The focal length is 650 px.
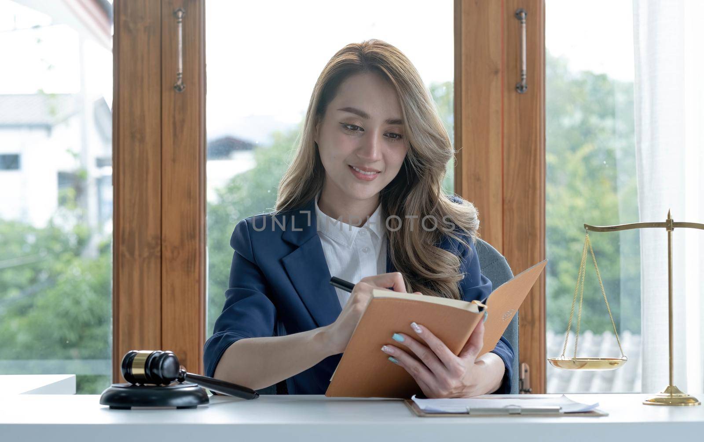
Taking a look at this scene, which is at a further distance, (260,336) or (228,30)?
(228,30)

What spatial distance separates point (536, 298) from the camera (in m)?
2.23

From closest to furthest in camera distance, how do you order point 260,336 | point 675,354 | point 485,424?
1. point 485,424
2. point 260,336
3. point 675,354

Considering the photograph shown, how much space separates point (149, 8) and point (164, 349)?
1.18 meters

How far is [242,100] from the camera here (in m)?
2.31

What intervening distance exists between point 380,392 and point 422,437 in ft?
1.03

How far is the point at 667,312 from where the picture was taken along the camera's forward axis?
7.09ft

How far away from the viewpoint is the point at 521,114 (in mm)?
2248

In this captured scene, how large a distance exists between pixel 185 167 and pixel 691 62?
1765 millimetres

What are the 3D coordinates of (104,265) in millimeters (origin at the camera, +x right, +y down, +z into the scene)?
(-865, 156, 2266)

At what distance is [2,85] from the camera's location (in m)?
2.31

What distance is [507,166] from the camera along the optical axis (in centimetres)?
224

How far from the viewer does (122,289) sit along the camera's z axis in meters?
2.21

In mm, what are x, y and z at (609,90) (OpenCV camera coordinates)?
(923, -470, 2326)

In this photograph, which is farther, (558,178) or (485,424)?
(558,178)

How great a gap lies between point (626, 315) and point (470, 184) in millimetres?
737

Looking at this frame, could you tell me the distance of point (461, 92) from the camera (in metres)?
2.26

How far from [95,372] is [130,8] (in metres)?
1.28

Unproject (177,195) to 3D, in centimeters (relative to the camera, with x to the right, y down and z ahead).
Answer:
(-60, -9, 223)

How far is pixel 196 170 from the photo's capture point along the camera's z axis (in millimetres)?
2230

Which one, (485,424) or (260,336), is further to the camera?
(260,336)

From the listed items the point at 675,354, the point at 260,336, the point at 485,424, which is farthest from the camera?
the point at 675,354

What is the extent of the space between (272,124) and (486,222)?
83cm
